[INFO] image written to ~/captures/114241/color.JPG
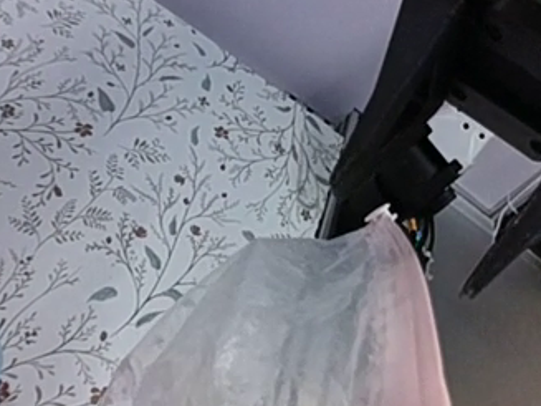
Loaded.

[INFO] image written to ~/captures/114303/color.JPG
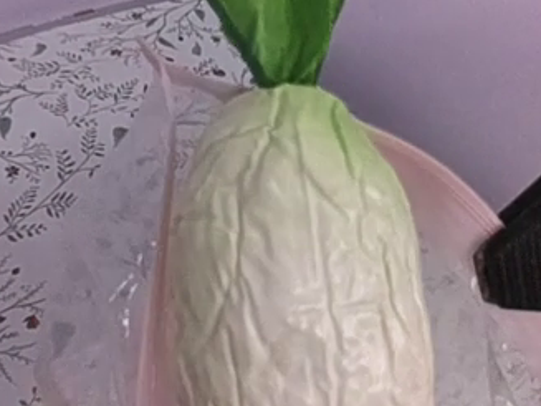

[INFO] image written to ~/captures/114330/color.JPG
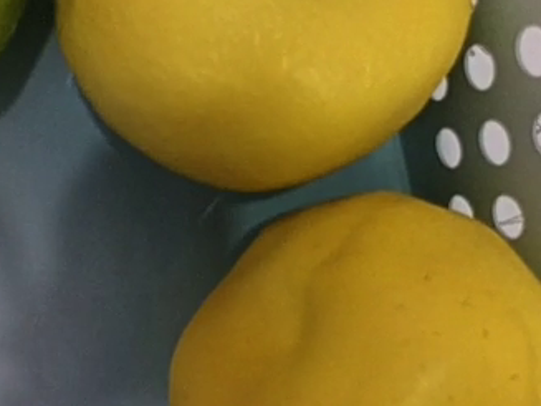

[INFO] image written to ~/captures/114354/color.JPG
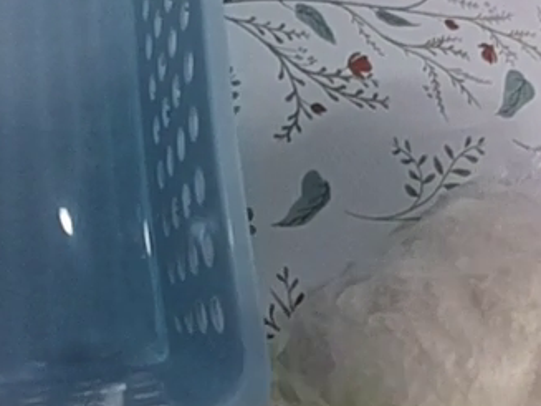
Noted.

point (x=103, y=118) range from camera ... 193 mm
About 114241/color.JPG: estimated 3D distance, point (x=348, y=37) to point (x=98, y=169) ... 390 mm
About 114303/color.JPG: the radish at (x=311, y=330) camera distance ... 90 mm
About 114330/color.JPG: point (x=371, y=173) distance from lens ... 133 mm
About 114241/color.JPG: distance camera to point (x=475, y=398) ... 584 mm
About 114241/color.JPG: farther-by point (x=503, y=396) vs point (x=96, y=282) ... 176 mm
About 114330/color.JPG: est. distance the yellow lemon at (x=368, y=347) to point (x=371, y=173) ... 65 mm
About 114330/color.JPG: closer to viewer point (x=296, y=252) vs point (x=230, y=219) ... point (x=296, y=252)
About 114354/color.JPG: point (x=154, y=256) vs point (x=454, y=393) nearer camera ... point (x=454, y=393)
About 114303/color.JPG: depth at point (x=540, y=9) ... 539 mm
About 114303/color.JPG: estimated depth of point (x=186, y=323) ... 95 mm
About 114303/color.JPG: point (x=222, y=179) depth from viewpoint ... 99 mm
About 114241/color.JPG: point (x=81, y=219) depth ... 457 mm
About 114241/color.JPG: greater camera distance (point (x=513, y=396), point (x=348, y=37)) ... point (x=348, y=37)
